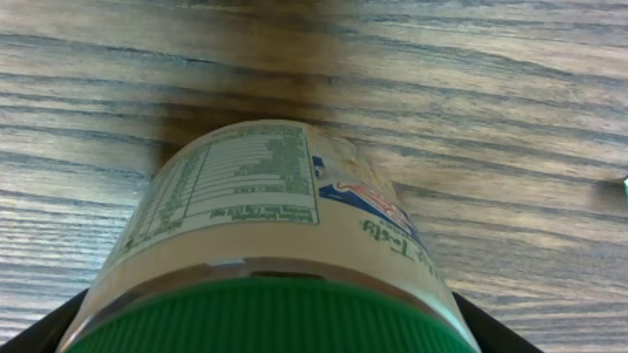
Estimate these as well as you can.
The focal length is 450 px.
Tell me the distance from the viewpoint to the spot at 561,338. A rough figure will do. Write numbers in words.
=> fourteen centimetres
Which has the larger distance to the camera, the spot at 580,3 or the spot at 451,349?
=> the spot at 580,3
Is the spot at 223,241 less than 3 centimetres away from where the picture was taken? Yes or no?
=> no
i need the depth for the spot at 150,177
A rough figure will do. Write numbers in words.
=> eleven centimetres
